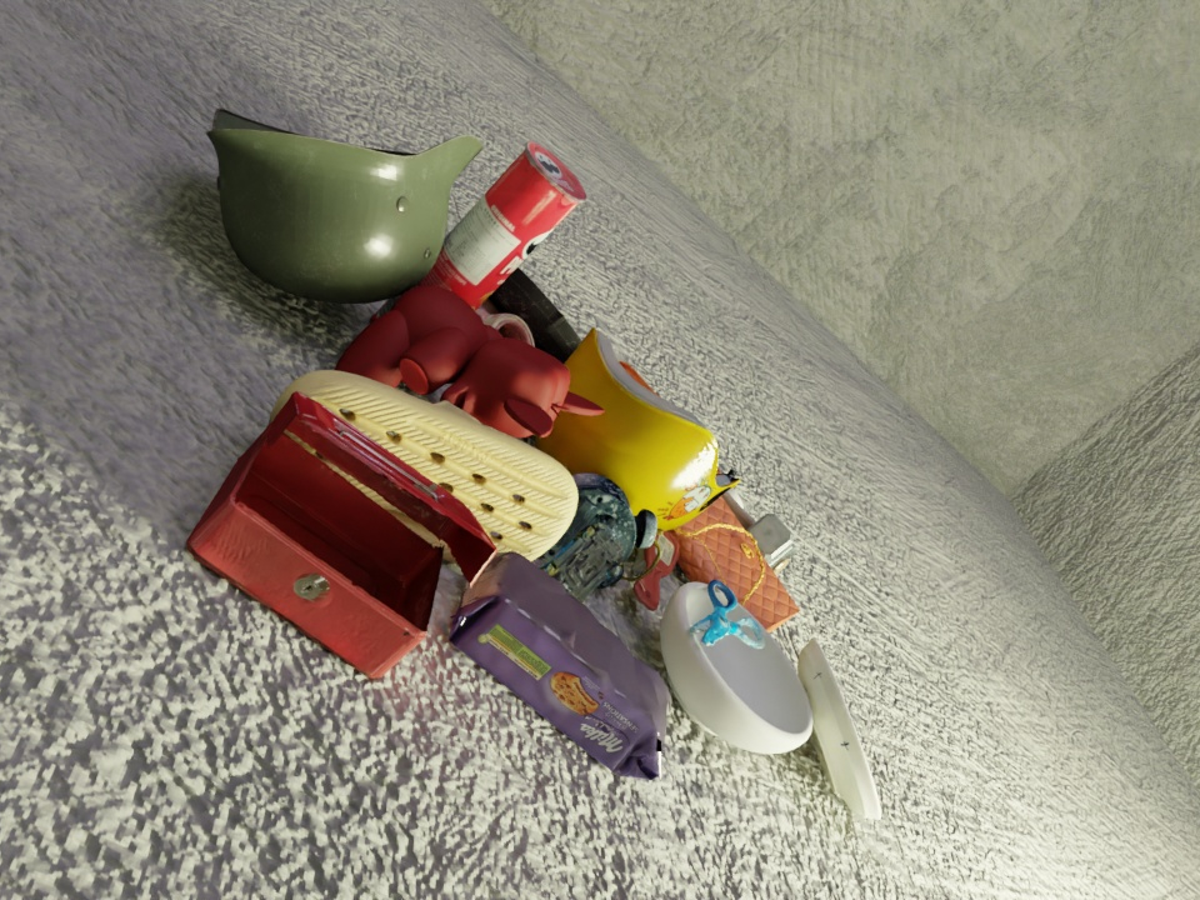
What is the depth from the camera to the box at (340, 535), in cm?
75.7
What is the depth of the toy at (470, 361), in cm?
99.3
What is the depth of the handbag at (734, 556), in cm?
125.0
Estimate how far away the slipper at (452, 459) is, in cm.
88.8
